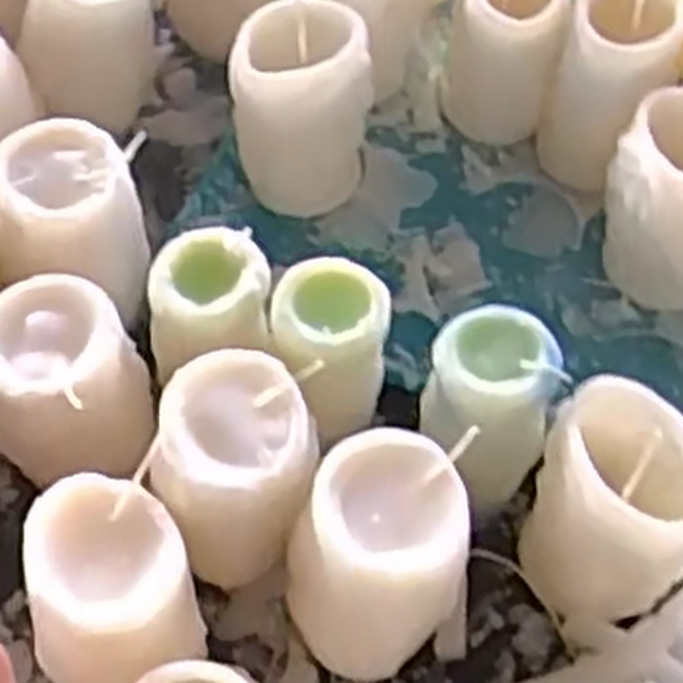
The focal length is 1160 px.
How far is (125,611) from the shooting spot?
424mm

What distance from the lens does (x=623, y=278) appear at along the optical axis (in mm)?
623

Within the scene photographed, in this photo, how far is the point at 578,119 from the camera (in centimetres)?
62.7

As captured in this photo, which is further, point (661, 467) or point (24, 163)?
point (24, 163)

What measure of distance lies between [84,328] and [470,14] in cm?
27.1

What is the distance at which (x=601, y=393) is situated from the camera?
48.7 cm

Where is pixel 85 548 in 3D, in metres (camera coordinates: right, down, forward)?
(-0.098, 0.079, 0.439)

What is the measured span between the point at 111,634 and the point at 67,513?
0.164 ft

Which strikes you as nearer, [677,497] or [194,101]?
[677,497]

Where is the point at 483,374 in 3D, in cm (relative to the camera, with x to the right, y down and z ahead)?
(6.0, 1.4, 48.8)

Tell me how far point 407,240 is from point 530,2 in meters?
0.140

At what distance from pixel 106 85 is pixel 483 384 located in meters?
0.316

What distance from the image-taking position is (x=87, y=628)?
42.6 cm

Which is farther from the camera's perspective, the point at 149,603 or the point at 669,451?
the point at 669,451

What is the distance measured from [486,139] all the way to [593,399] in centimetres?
23.8

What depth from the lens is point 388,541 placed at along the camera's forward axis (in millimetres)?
442

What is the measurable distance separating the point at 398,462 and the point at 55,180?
211 mm

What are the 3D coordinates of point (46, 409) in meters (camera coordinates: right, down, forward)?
(-0.123, 0.028, 0.480)

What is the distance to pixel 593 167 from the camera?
64.7 centimetres

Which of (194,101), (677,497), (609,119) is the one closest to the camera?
(677,497)

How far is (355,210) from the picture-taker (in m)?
0.645

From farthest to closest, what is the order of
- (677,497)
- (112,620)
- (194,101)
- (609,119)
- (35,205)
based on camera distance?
(194,101)
(609,119)
(35,205)
(677,497)
(112,620)

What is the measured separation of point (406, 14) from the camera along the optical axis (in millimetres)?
660
